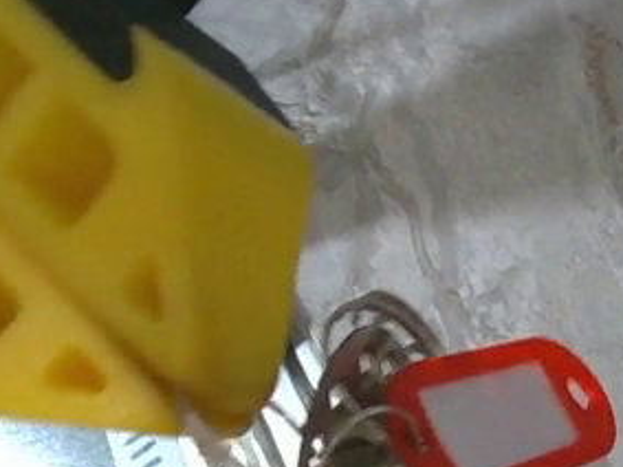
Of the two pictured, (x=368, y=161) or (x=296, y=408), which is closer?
(x=296, y=408)

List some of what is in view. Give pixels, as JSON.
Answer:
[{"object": "red plastic tag", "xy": [503, 417]}, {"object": "keyring", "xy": [353, 355]}]

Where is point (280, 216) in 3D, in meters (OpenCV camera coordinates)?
(-0.003, -0.002, 0.102)

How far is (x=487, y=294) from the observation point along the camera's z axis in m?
0.414

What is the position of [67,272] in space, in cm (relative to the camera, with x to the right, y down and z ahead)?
(-2.5, 0.4, 9.1)

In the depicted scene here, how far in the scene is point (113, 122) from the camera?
0.293 ft

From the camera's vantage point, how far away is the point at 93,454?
0.483 meters

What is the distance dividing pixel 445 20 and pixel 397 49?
33mm

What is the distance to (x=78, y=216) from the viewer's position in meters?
0.093

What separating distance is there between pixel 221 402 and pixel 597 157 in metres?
0.369

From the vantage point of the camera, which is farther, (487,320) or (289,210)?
(487,320)

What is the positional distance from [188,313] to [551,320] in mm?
329

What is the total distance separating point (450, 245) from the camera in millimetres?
438

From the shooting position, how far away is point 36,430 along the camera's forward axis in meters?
0.512

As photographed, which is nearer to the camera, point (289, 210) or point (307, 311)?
point (289, 210)

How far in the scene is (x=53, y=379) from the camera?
92 millimetres

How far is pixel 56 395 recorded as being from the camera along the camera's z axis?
91 mm

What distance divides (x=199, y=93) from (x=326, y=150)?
42.2cm
